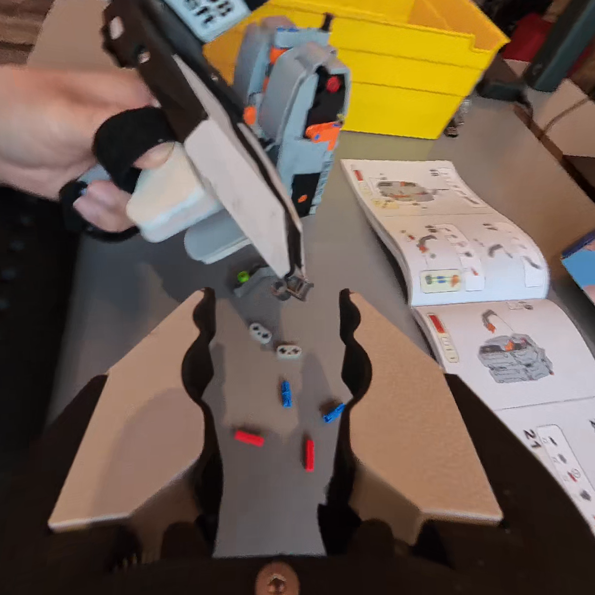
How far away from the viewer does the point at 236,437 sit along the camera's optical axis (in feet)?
0.638

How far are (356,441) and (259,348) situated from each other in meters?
0.166

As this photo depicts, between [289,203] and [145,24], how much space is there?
0.290ft

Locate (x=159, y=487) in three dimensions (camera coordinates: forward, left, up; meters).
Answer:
(0.063, 0.025, -0.034)

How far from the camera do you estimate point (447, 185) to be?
0.389 m

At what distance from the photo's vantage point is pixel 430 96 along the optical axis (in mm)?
397

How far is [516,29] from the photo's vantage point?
104.91 inches

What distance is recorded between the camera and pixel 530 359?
10.41 inches

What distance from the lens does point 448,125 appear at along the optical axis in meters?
0.466

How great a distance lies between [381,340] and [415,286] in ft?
0.603

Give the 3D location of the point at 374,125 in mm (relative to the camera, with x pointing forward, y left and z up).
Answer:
(419, -80, 180)

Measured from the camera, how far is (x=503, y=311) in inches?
11.34

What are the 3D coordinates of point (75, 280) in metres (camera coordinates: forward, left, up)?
(0.239, 0.144, 0.010)

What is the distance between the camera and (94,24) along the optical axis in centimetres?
45.9

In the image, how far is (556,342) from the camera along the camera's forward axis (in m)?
0.278
